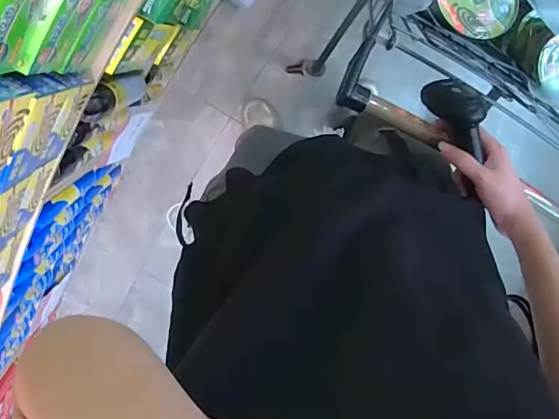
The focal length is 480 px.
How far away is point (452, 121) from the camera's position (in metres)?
0.541

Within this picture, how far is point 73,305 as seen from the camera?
1.635m

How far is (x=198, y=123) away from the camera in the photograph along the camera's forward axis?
4.786 ft

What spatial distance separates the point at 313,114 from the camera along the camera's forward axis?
146.4 cm

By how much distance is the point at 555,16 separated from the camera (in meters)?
0.658

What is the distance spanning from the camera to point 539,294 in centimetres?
43.3
